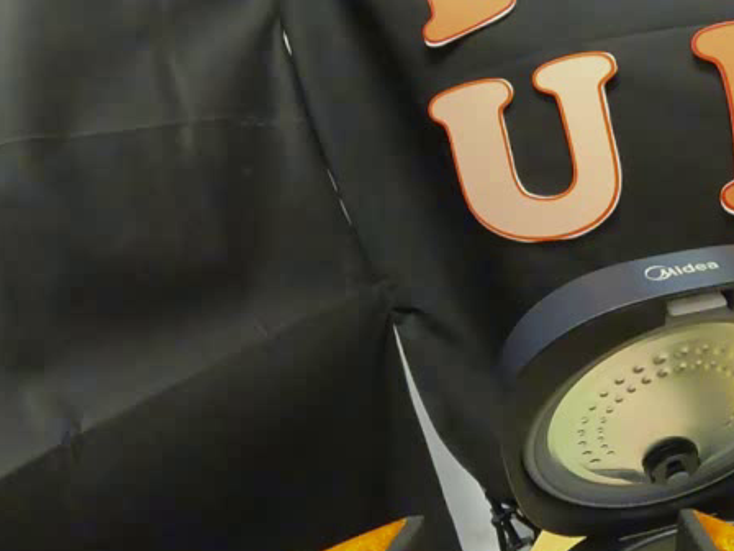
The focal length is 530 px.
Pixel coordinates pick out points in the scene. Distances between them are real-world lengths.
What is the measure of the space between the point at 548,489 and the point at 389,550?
24.0 cm

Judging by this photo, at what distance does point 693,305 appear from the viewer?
212 mm

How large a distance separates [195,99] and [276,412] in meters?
0.58

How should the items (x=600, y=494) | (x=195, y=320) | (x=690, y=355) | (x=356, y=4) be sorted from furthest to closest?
(x=356, y=4), (x=195, y=320), (x=600, y=494), (x=690, y=355)

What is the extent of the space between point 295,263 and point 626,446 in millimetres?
671

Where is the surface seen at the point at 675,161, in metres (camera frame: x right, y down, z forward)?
(0.408, -0.188, 0.607)

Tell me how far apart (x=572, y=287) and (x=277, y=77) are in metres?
0.91

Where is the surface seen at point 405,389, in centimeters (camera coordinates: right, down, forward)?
(7.1, 25.7, 102.8)

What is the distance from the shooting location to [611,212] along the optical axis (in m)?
0.69

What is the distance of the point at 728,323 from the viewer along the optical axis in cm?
22.4

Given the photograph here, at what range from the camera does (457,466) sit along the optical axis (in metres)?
1.08

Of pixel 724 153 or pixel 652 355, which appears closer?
pixel 652 355

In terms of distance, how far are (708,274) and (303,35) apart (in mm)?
1024

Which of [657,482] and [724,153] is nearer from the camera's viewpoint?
[657,482]

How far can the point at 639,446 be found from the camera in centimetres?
30.2

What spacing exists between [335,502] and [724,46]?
99.7cm

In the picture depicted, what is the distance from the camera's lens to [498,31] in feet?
2.44

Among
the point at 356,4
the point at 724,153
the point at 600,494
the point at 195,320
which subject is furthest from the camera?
the point at 356,4

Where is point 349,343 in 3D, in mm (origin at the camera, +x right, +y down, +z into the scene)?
(-33, 134, 919)

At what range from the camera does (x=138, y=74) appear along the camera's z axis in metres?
0.73

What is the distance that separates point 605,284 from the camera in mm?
233

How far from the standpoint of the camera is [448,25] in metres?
0.81

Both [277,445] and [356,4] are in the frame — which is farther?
[356,4]
